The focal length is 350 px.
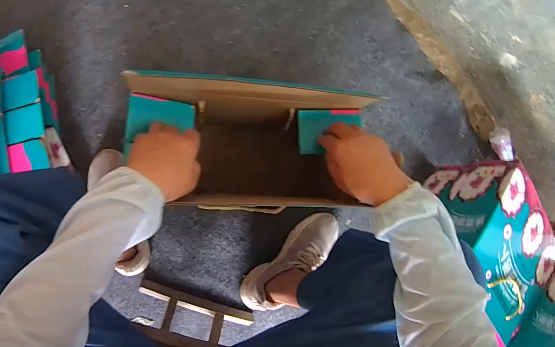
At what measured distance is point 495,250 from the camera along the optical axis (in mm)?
548

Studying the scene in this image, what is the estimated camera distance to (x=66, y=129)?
60.8 centimetres

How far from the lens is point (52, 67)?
0.604 meters

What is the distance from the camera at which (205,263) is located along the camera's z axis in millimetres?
687

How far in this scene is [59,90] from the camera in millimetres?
616

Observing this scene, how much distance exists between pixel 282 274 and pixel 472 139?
0.648 meters

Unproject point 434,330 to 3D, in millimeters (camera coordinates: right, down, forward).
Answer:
(163, 155, 298)

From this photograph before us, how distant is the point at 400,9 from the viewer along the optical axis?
798 millimetres

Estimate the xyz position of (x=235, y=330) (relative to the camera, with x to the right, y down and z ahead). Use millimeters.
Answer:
(-77, 340, 697)

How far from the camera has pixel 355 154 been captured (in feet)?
1.299

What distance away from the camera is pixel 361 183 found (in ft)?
1.250

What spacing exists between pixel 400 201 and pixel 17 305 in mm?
372

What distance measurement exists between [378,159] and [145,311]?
1.834 feet

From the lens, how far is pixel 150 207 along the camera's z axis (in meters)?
0.301

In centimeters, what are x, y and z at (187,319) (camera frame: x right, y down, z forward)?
(-17.6, 31.2, 67.4)
